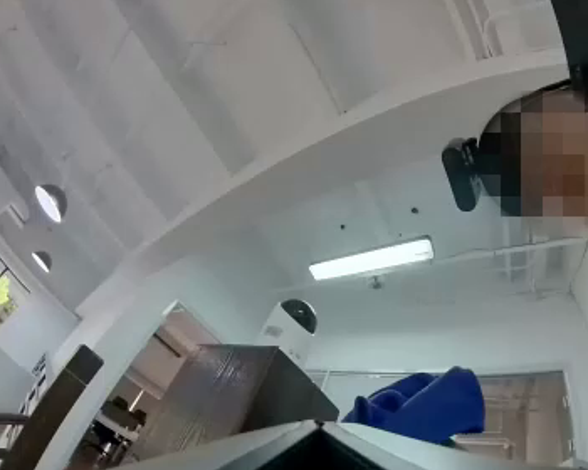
### How much more remote from the camera is the spot at (538, 326) than the cloth at (420, 405)?
A) 3.25m
B) 0.80m
C) 6.58m
D) 1.61m
D

### Is it the spot at (313, 185) or the spot at (229, 172) that's closer to the camera?
A) the spot at (229, 172)
B) the spot at (313, 185)
B

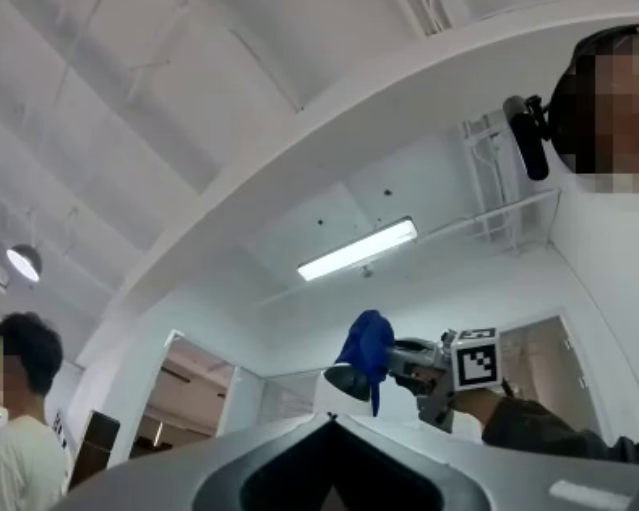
### How much more remote from the camera is the spot at (480, 258) than the cloth at (370, 347)?
A) 1.64m
B) 1.16m
C) 2.32m
D) 3.28m
C

### Is it the spot at (169, 143) or the spot at (197, 322) that's closer to the camera?
A) the spot at (197, 322)
B) the spot at (169, 143)
B

